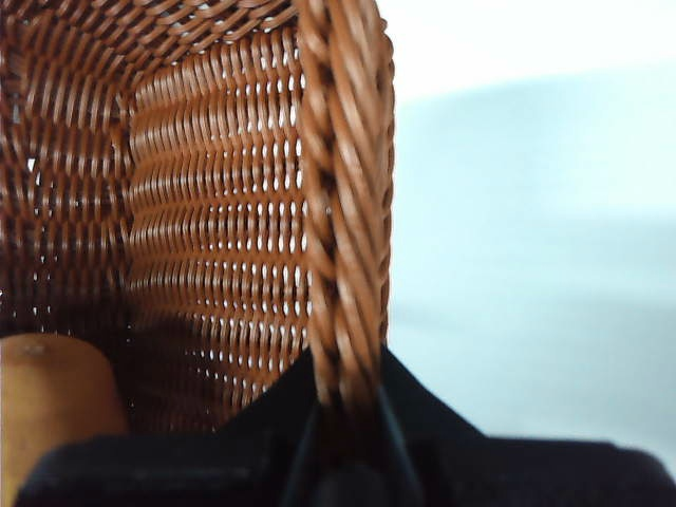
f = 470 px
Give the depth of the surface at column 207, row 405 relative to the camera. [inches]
Close to 7.9 in.

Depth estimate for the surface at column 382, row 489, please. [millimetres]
I'd say 82 mm.

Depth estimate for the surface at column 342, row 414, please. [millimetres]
Somewhere near 99 mm.

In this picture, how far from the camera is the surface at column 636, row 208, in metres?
Maybe 0.280 m.

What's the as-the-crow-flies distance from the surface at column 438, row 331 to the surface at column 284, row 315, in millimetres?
~157 mm

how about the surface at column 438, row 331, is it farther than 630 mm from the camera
No

